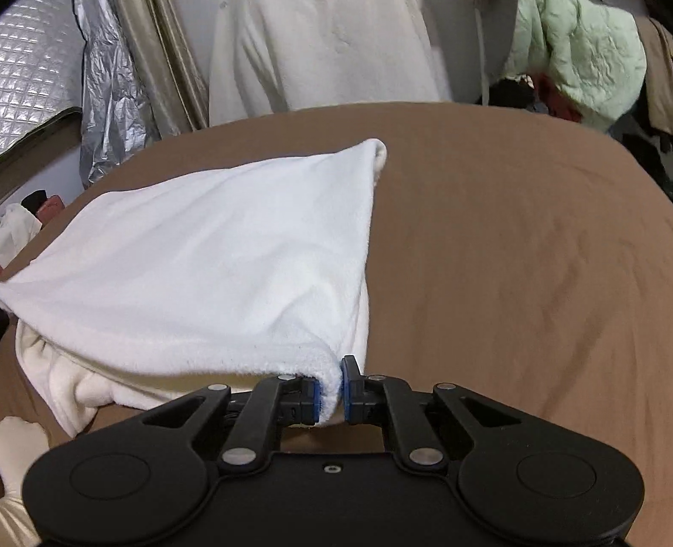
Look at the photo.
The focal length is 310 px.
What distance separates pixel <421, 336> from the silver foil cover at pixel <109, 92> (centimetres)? 158.9 centimetres.
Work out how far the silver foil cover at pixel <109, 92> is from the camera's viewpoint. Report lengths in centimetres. 96.9 centimetres.
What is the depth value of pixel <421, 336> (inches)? 7.0 inches.
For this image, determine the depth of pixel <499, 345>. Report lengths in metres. 0.163 metres.
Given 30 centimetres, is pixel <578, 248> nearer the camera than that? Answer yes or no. Yes.
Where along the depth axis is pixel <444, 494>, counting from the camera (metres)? 0.044 metres.
